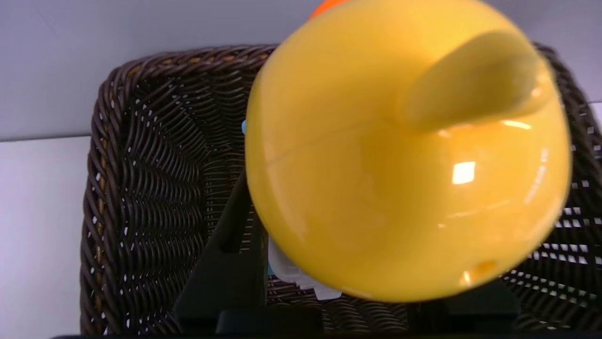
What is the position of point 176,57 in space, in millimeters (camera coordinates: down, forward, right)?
(-68, 179, -74)

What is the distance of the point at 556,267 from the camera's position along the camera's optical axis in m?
0.201

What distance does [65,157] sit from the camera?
10.64 inches

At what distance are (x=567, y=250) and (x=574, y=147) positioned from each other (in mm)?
67

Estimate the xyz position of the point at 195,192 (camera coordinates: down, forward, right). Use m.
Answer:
(0.017, 0.242, -0.084)

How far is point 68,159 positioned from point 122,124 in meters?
0.146

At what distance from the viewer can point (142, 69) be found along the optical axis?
6.93 inches

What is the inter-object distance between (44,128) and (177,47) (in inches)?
6.53

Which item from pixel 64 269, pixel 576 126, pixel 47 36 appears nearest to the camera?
pixel 47 36

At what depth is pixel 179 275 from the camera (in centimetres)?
20.3

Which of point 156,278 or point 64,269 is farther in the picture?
point 64,269

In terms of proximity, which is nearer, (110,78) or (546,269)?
(110,78)

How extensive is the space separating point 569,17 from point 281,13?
0.189 meters

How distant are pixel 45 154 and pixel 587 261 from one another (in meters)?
0.421

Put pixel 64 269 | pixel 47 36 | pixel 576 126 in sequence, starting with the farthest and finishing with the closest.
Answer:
pixel 64 269
pixel 576 126
pixel 47 36

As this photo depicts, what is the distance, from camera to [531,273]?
21.5cm

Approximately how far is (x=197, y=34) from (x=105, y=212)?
0.112m

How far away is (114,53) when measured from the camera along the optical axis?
0.186 meters

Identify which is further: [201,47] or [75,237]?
[75,237]

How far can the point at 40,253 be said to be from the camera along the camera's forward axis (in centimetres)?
24.5

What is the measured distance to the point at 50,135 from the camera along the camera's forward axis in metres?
0.273

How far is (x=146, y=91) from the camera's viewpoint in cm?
18.1

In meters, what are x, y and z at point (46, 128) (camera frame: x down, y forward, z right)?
(-0.037, 0.261, -0.221)
